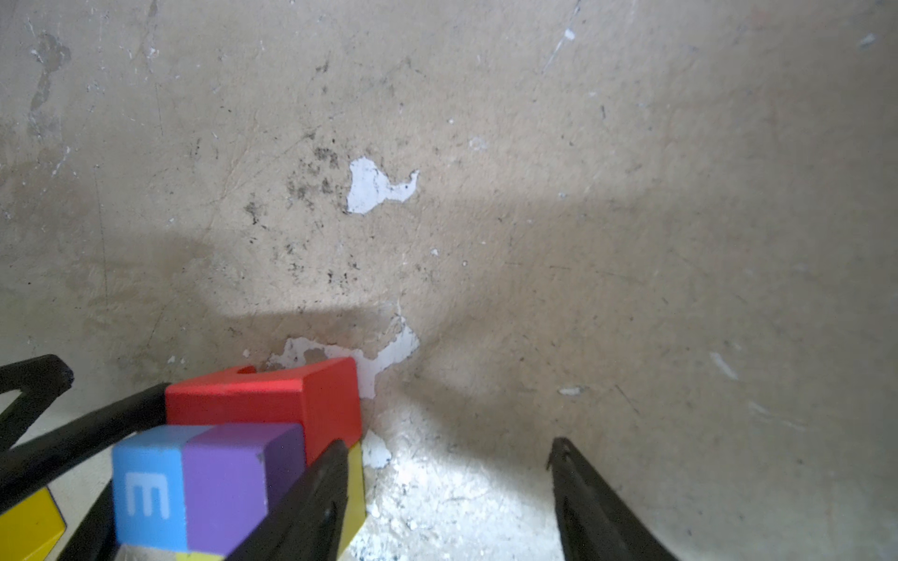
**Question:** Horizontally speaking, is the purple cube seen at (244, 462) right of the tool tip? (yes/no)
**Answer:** no

